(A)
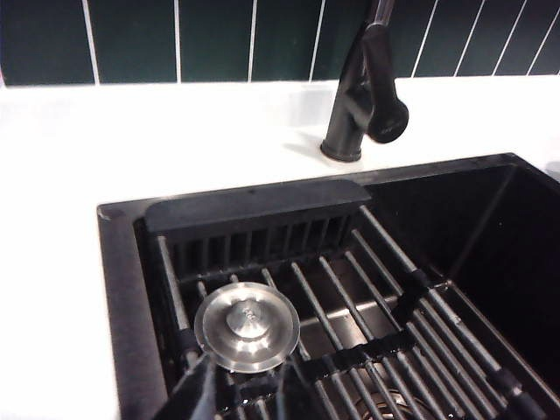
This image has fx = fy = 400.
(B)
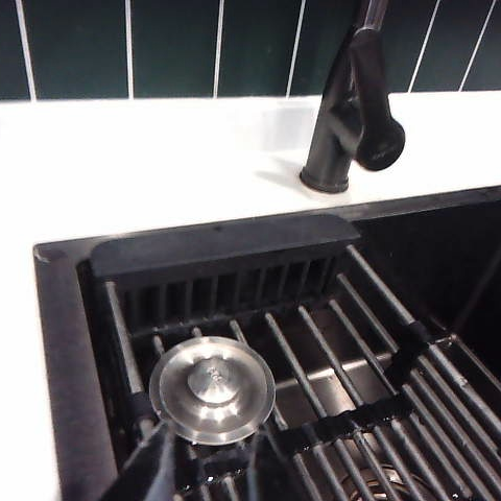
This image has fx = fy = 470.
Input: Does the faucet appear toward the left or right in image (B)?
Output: right
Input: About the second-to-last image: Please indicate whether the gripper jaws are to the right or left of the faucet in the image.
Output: left
